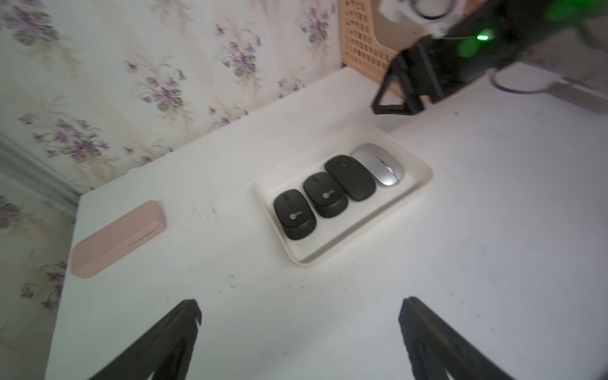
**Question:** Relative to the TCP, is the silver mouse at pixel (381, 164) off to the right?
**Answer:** Yep.

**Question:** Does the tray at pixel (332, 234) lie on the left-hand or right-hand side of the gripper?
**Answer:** Right.

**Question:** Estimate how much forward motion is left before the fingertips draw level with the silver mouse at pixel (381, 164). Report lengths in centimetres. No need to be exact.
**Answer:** 33 cm.

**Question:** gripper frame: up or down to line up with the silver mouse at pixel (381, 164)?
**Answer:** Down.

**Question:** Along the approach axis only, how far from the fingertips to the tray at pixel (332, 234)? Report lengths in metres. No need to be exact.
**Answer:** 0.22 m.

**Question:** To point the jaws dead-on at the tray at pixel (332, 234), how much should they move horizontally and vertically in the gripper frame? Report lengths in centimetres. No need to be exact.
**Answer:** Right 5 cm, down 14 cm.

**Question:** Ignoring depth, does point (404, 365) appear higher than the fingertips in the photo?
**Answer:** Nope.

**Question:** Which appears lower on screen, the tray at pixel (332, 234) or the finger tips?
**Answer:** The finger tips.

